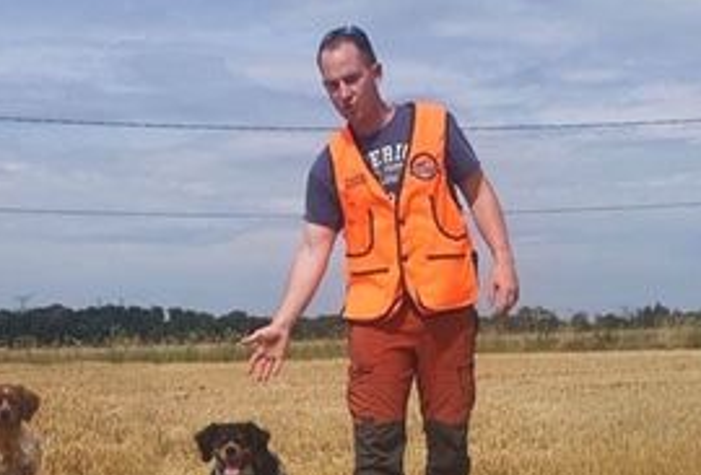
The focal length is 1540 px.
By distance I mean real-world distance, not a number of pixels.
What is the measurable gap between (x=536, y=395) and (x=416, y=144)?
13.3 m

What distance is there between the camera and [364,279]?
7.58 metres

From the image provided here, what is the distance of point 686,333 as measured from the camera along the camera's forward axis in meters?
42.0

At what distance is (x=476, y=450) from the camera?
42.9 ft

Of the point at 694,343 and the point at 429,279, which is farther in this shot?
the point at 694,343

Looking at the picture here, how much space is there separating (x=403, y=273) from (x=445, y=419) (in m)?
0.80

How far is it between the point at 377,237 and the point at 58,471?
5.72 meters

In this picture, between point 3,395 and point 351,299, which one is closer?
point 351,299

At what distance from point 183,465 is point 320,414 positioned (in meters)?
4.78

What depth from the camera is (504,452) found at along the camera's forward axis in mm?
12806

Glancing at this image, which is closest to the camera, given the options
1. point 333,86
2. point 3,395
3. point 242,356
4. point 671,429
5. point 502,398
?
point 333,86

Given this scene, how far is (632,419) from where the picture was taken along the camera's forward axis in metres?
15.9

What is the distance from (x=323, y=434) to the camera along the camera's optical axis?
14596mm

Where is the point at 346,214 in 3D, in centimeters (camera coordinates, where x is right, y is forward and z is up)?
(-2, 763, 11)

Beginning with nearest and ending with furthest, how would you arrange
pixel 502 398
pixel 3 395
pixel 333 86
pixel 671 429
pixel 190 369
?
pixel 333 86 → pixel 3 395 → pixel 671 429 → pixel 502 398 → pixel 190 369

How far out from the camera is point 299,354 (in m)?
39.0

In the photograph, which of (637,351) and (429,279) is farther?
(637,351)

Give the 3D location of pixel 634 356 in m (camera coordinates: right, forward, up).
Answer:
(6.52, 35.10, -2.74)

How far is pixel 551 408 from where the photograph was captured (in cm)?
1763

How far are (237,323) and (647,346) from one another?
1138 cm

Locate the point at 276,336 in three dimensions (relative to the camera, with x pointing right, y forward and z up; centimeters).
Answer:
(-37, 761, -49)

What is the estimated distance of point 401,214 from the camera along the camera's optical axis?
749 cm

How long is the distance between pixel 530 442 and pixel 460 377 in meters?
6.36
